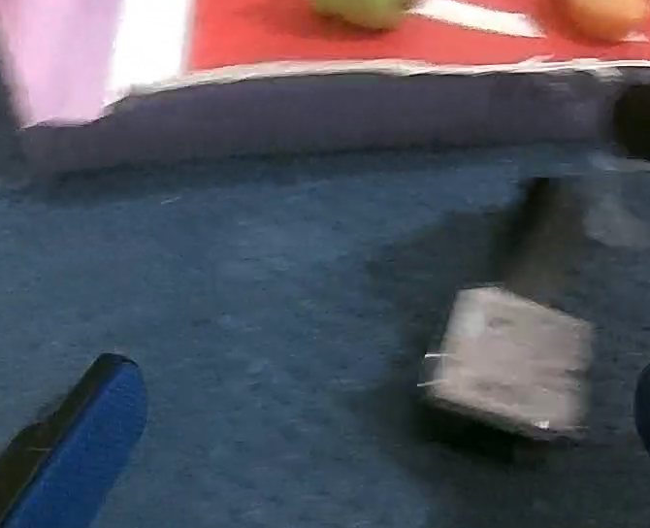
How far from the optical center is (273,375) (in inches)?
5.32

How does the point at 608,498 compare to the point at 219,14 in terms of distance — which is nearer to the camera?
the point at 608,498

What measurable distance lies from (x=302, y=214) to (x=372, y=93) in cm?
3.8

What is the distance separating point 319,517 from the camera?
0.388 feet

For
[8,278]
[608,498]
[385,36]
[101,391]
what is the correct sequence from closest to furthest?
[101,391]
[608,498]
[8,278]
[385,36]

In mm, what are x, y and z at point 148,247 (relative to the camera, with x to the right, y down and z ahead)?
(-46, -3, 151)

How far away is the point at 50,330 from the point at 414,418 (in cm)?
8.9

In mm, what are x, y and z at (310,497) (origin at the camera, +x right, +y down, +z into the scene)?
(-4, 49, 120)

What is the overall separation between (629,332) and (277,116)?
0.109m

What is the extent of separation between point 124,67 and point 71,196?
0.056m

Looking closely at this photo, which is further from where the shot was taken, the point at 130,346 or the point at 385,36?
the point at 385,36

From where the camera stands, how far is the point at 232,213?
6.25 inches

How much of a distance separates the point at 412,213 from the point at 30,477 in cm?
11.9

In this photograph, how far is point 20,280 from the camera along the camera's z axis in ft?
0.467

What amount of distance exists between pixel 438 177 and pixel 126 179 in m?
0.090

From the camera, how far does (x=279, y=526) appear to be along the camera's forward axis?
117 mm

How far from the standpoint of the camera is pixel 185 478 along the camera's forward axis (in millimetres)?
120

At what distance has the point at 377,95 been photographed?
14.2 cm

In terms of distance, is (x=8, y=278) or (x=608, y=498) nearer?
(x=608, y=498)

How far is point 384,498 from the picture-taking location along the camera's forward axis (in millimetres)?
121

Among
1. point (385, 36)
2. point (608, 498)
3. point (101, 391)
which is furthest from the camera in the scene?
point (385, 36)

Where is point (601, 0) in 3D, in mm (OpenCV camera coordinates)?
(112, -106, 209)

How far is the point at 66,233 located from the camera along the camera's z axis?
0.151m
